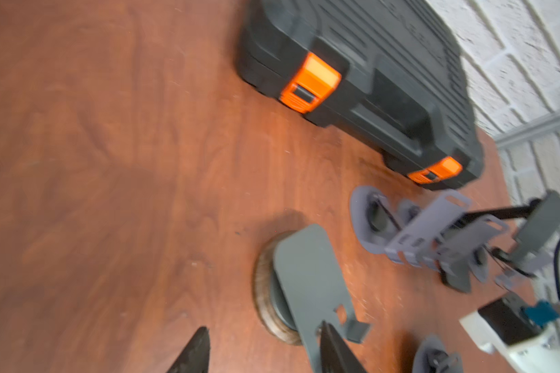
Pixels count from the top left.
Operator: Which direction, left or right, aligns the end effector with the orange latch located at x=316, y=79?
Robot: right
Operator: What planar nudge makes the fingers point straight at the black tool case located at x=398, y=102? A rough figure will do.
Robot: right 16 cm / up 7 cm
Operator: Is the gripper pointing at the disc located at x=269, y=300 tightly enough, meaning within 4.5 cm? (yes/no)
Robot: no
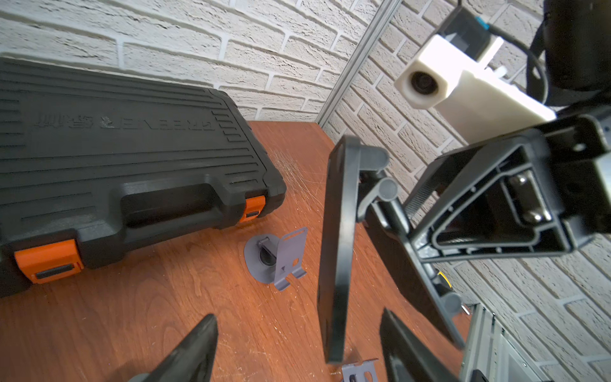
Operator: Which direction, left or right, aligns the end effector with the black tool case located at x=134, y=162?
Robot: left
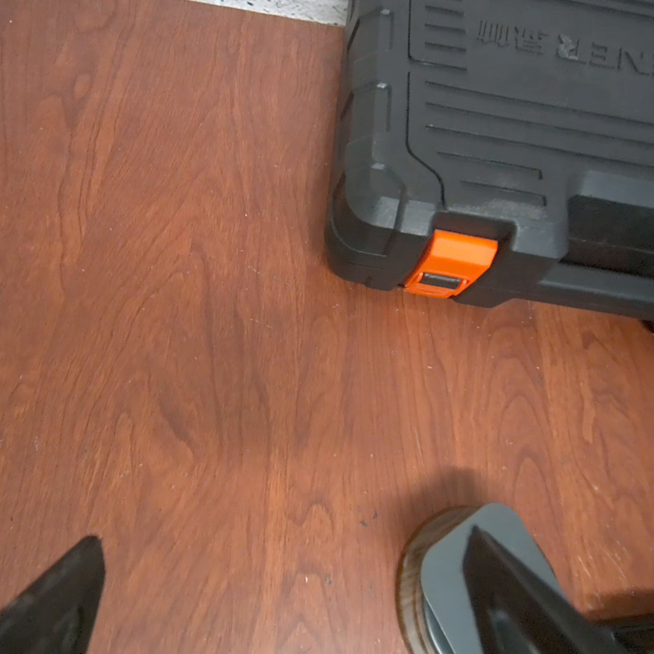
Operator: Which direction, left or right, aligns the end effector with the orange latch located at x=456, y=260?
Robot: right
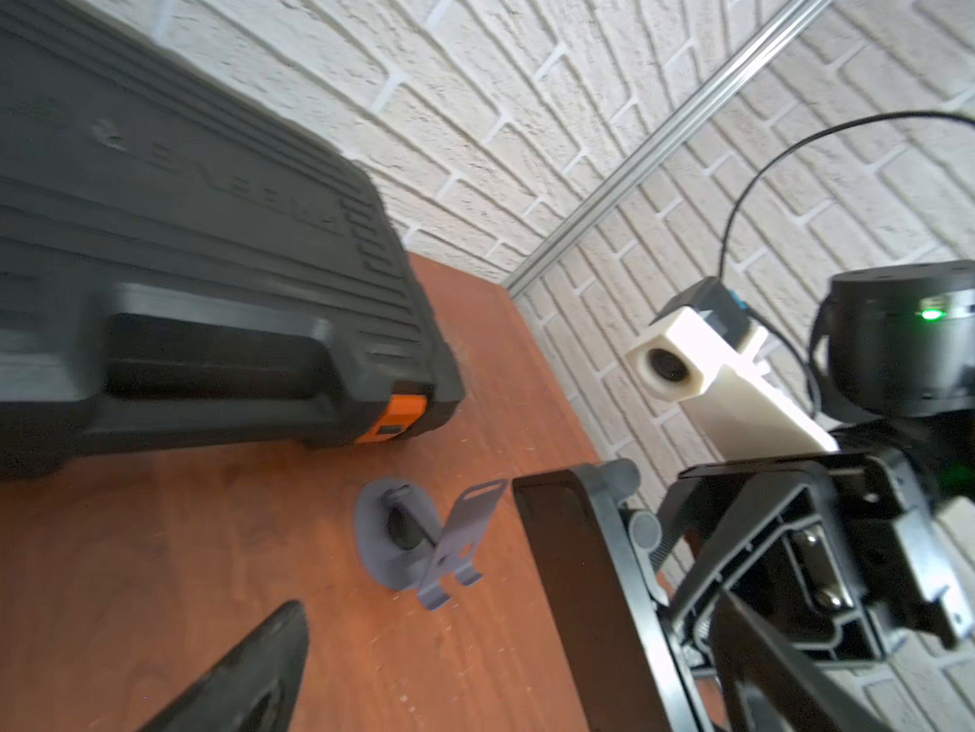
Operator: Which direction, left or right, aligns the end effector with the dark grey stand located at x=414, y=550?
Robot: left
